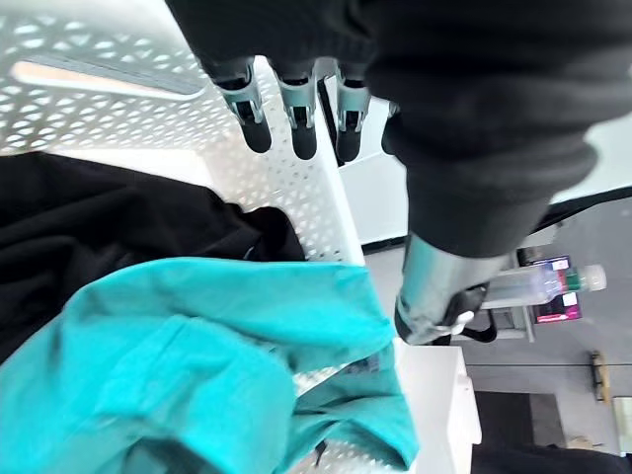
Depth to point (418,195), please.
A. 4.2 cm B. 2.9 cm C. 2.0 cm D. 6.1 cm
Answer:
D
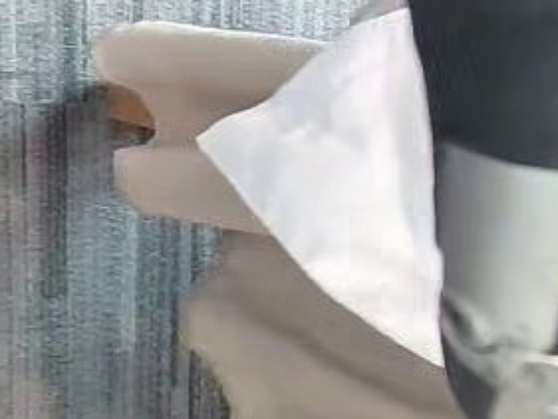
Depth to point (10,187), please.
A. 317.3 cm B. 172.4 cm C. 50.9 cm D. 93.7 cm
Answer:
C
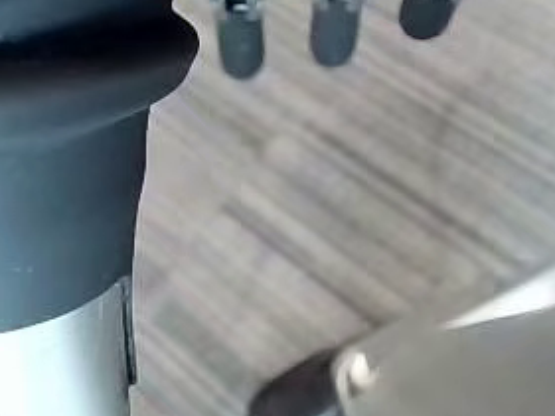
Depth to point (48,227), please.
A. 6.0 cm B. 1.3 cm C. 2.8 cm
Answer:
A
